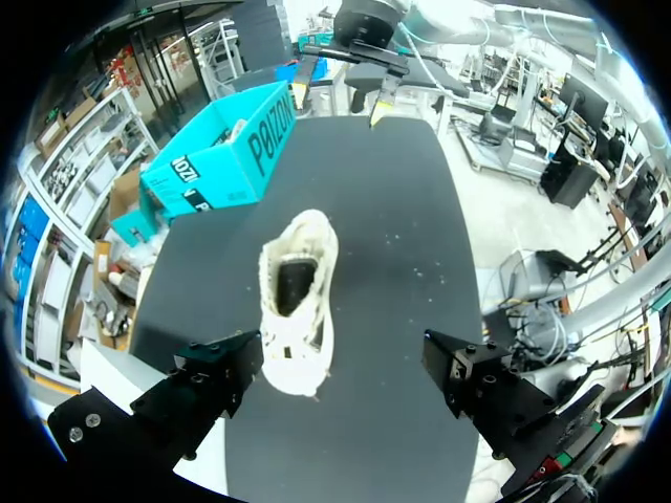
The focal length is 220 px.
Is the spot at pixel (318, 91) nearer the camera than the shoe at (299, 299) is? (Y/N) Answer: N.
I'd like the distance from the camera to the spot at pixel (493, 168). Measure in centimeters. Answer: 144.5 centimeters.
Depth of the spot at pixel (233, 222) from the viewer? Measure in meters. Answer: 0.418 meters.
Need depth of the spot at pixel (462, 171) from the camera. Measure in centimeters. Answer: 150.6 centimeters.
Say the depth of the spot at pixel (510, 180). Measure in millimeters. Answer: 1454 millimeters.
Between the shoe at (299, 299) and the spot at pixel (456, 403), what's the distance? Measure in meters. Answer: 0.218 meters.
